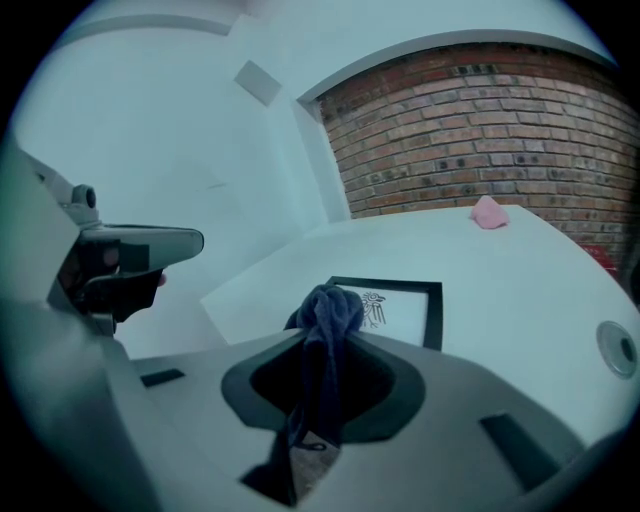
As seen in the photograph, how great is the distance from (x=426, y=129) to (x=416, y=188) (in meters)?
0.273

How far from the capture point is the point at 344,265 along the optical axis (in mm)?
286

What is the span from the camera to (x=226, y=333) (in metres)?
0.195

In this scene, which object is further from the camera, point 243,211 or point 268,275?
point 243,211

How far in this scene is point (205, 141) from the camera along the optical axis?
392mm

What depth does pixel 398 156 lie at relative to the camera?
0.587 meters

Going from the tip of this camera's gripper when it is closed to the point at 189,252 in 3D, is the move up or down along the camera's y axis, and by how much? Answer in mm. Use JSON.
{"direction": "up", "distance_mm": 56}

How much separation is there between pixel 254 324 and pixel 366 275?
188 mm

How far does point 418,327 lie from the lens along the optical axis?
0.117 m

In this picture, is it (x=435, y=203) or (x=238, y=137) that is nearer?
(x=238, y=137)

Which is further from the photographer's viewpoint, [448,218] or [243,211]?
[243,211]

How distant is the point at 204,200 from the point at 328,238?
45.4cm

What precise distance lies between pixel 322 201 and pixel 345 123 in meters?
0.442

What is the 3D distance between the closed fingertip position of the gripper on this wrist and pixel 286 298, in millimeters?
148

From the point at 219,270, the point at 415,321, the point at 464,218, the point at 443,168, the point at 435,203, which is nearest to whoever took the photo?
the point at 415,321

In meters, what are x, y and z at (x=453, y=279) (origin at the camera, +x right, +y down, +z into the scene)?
(0.163, 0.030, 0.158)

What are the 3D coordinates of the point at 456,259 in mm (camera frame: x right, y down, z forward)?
(199, 6, 189)

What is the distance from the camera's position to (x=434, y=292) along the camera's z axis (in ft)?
0.469

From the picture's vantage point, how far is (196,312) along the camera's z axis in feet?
1.276

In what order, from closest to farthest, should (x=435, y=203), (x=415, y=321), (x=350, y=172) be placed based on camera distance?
(x=415, y=321)
(x=435, y=203)
(x=350, y=172)

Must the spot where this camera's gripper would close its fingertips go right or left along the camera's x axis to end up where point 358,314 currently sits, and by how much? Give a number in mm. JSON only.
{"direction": "right", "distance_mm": 32}

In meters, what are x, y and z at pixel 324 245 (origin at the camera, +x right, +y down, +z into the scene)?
(-0.005, -0.030, 0.438)

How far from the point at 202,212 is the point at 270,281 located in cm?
37.3

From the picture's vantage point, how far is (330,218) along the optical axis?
2.429ft

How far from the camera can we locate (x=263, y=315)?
216mm

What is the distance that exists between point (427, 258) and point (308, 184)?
63.2 centimetres

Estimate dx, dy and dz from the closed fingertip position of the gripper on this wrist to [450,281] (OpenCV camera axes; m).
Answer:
(0.164, -0.020, 0.051)
